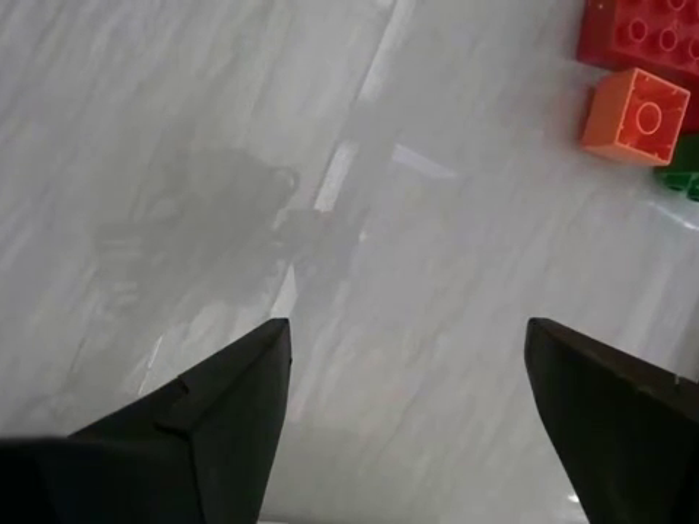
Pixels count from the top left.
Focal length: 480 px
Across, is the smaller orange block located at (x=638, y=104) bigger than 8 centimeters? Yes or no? no
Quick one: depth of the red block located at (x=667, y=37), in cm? 19.9
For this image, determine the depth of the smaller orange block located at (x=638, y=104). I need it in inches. 8.0
